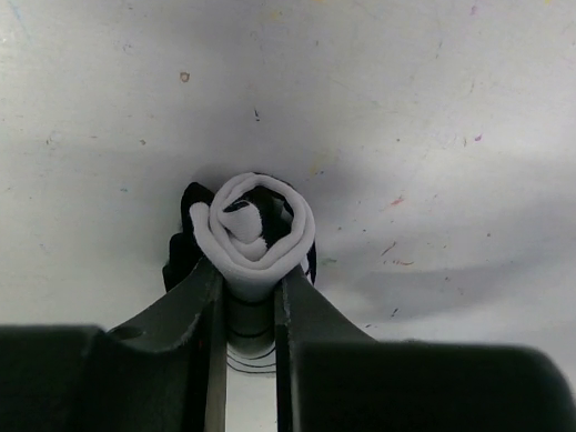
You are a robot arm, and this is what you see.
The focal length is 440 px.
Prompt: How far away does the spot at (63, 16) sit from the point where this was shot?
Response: around 99mm

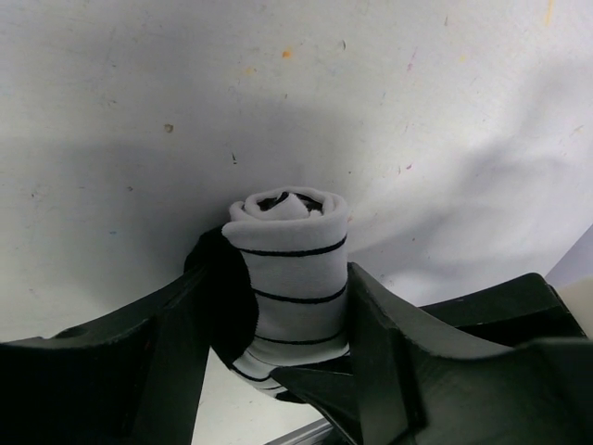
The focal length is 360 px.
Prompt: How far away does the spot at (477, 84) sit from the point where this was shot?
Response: around 174mm

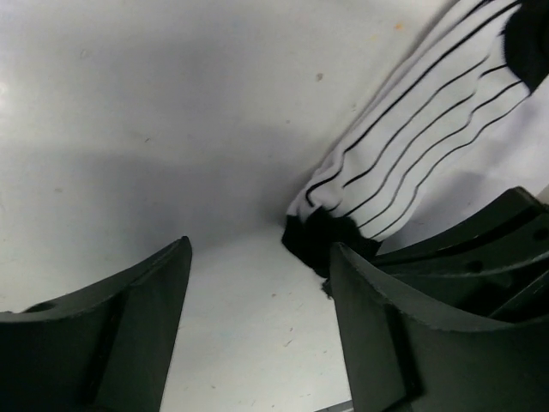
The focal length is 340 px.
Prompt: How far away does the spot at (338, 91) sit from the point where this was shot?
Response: around 152mm

